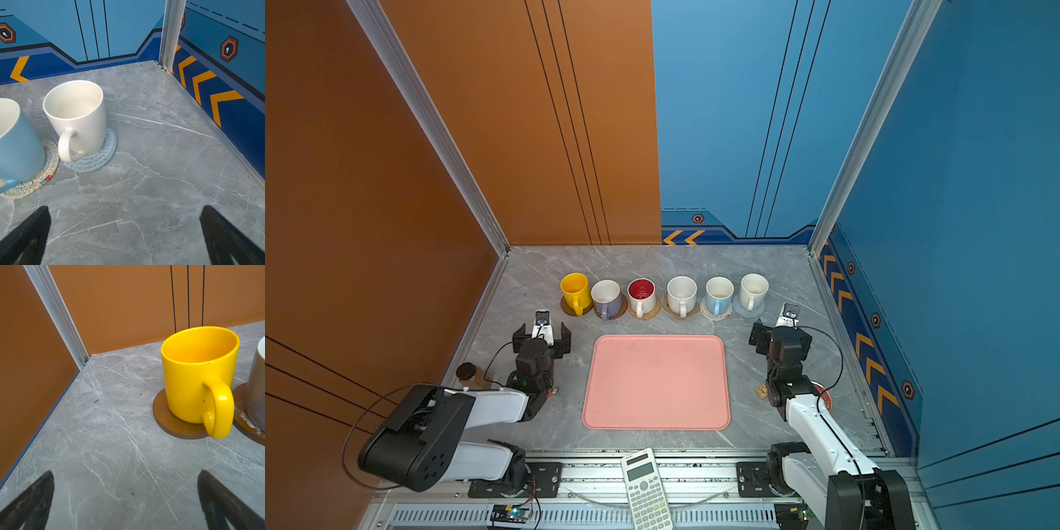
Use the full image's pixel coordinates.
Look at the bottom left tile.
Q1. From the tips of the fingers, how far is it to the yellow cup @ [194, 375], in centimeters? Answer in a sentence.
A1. The yellow cup @ [194, 375] sits 11.5 centimeters from the gripper's fingertips.

